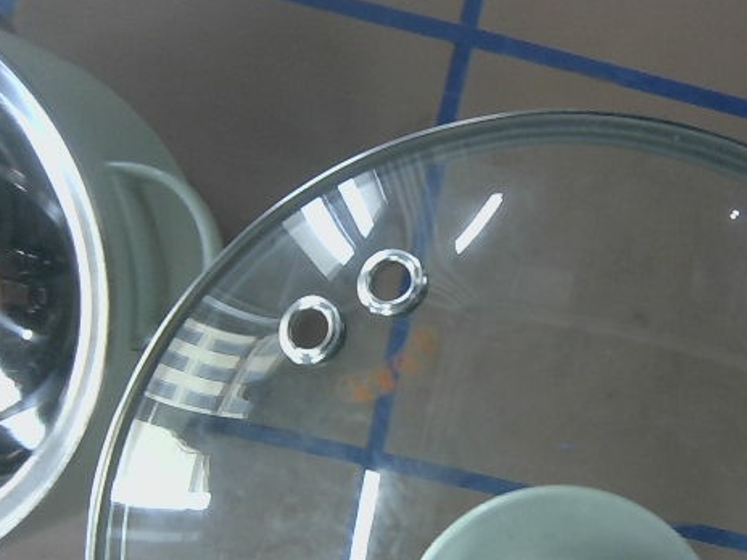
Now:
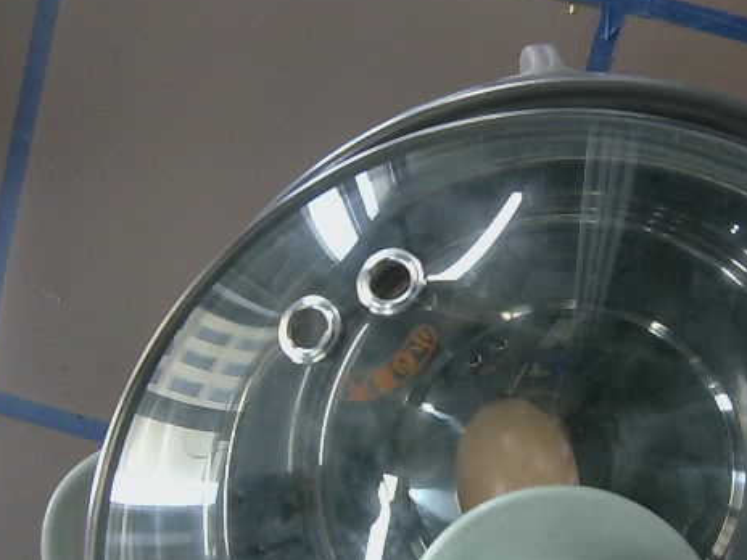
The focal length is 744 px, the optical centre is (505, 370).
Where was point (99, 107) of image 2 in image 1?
out of view
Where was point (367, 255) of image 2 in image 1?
moved
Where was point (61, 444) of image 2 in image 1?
out of view
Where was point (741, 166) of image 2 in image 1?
moved
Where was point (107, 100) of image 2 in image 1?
out of view
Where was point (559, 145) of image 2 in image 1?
moved
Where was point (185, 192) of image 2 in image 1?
out of view
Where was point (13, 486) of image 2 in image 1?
out of view
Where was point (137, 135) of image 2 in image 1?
out of view
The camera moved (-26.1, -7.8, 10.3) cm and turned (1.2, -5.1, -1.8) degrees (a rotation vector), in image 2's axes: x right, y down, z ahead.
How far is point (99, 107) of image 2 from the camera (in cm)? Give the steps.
Match in image 1: out of view, so can't triangulate
Depth by eye ≈ 32.8 cm
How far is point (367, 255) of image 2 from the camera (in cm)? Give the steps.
Match in image 1: it moved, so can't triangulate
Depth by eye ≈ 20.5 cm
